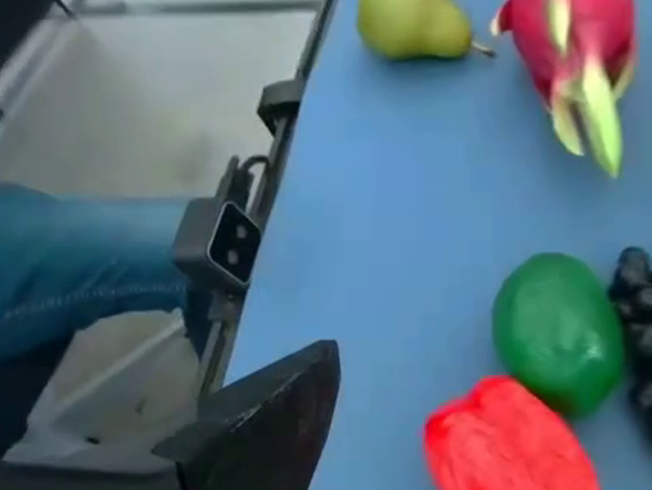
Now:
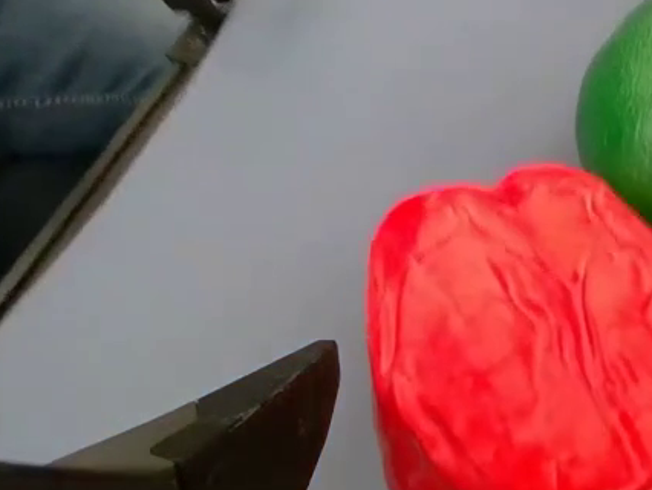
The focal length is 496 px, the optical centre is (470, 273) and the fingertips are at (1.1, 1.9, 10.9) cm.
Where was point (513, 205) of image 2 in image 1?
[483, 410]
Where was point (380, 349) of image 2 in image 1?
out of view
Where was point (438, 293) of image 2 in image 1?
[467, 466]
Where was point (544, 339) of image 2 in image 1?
[516, 472]
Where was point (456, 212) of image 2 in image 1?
[463, 423]
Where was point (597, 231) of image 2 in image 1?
[523, 415]
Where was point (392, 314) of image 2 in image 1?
[450, 480]
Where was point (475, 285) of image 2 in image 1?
[482, 458]
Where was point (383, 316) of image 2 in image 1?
[446, 482]
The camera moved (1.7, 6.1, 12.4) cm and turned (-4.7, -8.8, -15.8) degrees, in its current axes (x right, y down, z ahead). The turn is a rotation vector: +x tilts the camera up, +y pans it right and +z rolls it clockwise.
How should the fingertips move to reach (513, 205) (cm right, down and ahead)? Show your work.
Match in image 1: (483, 410)
Lens distortion: small
Corrected for the turn = (483, 410) rotated by (4.7, 8.8, 15.8) degrees = (526, 377)
Disparity in y = 377 − 205 = 172 px
Pixels from centre = 377 − 273 = 104 px
Depth = (focal length × move down − pixels from centre × move ahead) / disparity = (496 × 6.1 − 104 × 12.4) / 172 = (3025.6 − 1289.6) / 172 = 1736 / 172 = 10.1 cm
Right of the camera = (x − centre x) × depth / focal length = (513 − 470) × 10.1 / 496 = 0.9 cm
Down from the camera = (y − centre y) × depth / focal length = (205 − 273) × 10.1 / 496 = -1.4 cm
Offset = (right, down, depth) − fingertips = (0.9, -1.4, 10.1) − (1.1, 1.9, 10.9) = (-0.2, -3.3, -0.8) cm
Between the fingers? no
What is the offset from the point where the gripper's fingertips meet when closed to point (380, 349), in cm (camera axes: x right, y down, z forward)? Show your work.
Match in image 1: out of view, so can't triangulate
Depth ≈ 9.2 cm
Right of the camera = (x − centre x) × depth / focal length = (380 − 470) × 9.2 / 496 = -1.7 cm
Down from the camera = (y − centre y) × depth / focal length = (349 − 273) × 9.2 / 496 = 1.4 cm
Offset = (right, down, depth) − fingertips = (-1.7, 1.4, 9.2) − (1.1, 1.9, 10.9) = (-2.8, -0.5, -1.7) cm
Between the fingers? maybe
